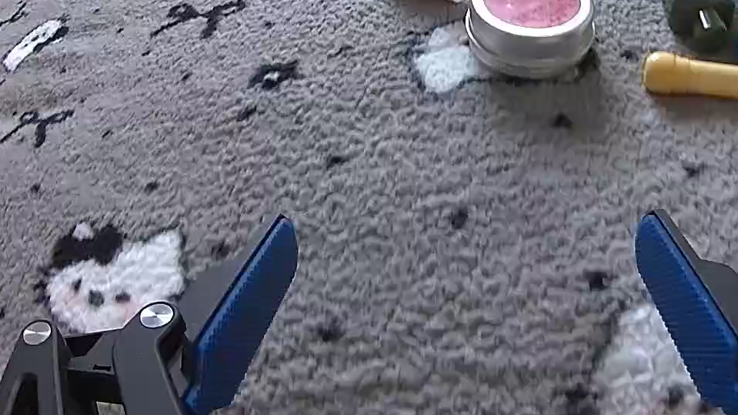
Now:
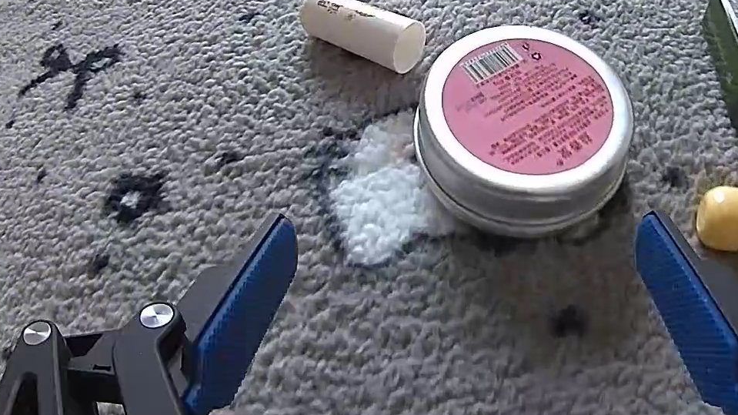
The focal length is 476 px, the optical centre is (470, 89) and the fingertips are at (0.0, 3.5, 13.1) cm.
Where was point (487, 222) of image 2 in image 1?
[511, 68]
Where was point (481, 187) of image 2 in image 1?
[507, 36]
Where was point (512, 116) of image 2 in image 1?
[523, 5]
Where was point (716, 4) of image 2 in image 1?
out of view
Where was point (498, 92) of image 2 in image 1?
out of view
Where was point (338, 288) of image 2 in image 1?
[421, 104]
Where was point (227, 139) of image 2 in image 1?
[342, 40]
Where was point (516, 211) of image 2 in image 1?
[528, 53]
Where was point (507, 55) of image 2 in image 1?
out of view
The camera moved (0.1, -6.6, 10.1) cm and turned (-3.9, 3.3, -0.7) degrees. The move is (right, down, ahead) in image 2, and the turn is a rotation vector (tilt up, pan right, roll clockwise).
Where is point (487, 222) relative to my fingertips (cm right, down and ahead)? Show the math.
Match in image 1: (511, 68)
Lens distortion: small
With the camera's turn undone = (511, 68) rotated by (3.9, -3.3, 0.7) degrees = (484, 36)
Disparity in y = 36 - 222 = -186 px
Pixels from centre = 36 - 89 = -53 px
Depth = (focal length · move down - pixels from centre · move ahead) / disparity = (476 · (-6.6) - (-53) · 10.1) / (-186) = (-3141.6 - (-535.3)) / (-186) = -2606.3 / (-186) = 14.0 cm
Right of the camera = (x - centre x) · depth / focal length = (487 - 470) · 14.0 / 476 = 0.5 cm
Down from the camera = (y - centre y) · depth / focal length = (222 - 89) · 14.0 / 476 = 3.9 cm
From the fingertips = (right, down, depth) - fingertips = (0.5, 3.9, 14.0) - (0.0, 3.5, 13.1) = (0.5, 0.4, 0.9) cm
Would closing now pinch that exact spot? maybe
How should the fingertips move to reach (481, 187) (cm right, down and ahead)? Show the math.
Match in image 1: (507, 36)
Lens distortion: small
With the camera's turn undone = (507, 36) rotated by (3.9, -3.3, 0.7) degrees = (481, 3)
Disparity in y = 3 - 187 = -184 px
Pixels from centre = 3 - 89 = -86 px
Depth = (focal length · move down - pixels from centre · move ahead) / disparity = (476 · (-6.6) - (-86) · 10.1) / (-184) = (-3141.6 - (-868.6)) / (-184) = -2273 / (-184) = 12.4 cm
Right of the camera = (x - centre x) · depth / focal length = (481 - 470) · 12.4 / 476 = 0.3 cm
Down from the camera = (y - centre y) · depth / focal length = (187 - 89) · 12.4 / 476 = 2.6 cm
From the fingertips = (right, down, depth) - fingertips = (0.3, 2.6, 12.4) - (0.0, 3.5, 13.1) = (0.3, -0.9, -0.7) cm
Would closing now pinch that exact spot? maybe
